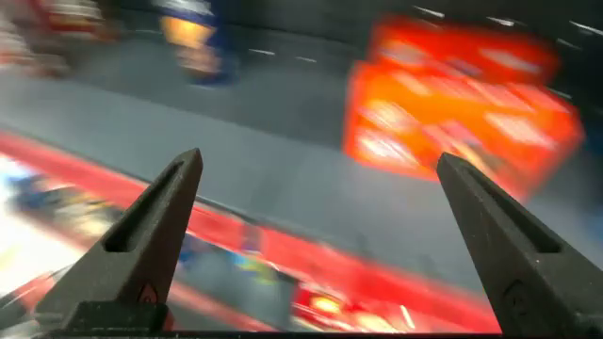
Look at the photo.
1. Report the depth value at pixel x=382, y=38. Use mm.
389 mm
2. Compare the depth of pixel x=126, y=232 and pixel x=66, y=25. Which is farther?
pixel x=66, y=25
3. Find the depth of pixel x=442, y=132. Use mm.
300 mm
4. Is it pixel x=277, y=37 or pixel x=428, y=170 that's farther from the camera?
pixel x=277, y=37
